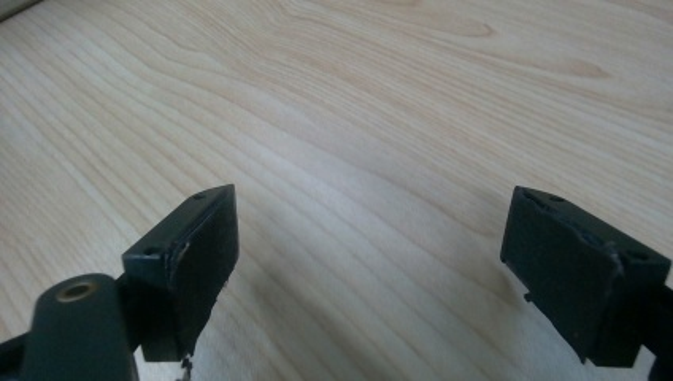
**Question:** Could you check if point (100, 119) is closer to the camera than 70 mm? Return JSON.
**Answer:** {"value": false}

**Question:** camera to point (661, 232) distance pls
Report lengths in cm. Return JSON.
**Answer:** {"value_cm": 10.8}

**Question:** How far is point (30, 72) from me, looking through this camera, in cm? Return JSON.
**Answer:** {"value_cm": 17.2}

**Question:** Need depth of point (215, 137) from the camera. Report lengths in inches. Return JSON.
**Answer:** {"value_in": 5.5}

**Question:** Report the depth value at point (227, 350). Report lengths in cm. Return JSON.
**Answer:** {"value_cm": 9.8}

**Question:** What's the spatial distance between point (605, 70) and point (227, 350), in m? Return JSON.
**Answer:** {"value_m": 0.180}

